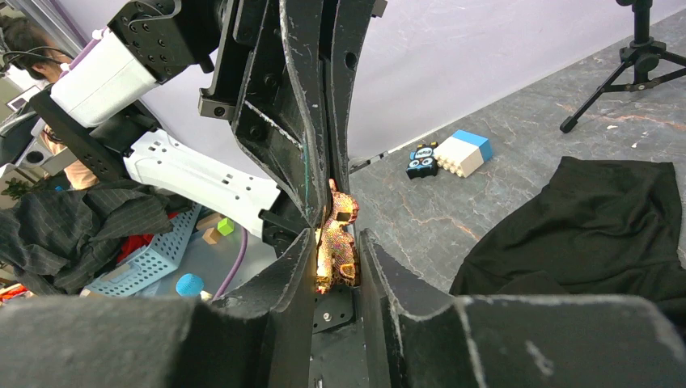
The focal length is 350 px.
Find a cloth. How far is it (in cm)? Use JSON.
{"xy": [65, 228], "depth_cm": 62.8}
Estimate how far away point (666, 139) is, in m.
0.405
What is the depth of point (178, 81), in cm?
64.2
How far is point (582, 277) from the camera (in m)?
0.334
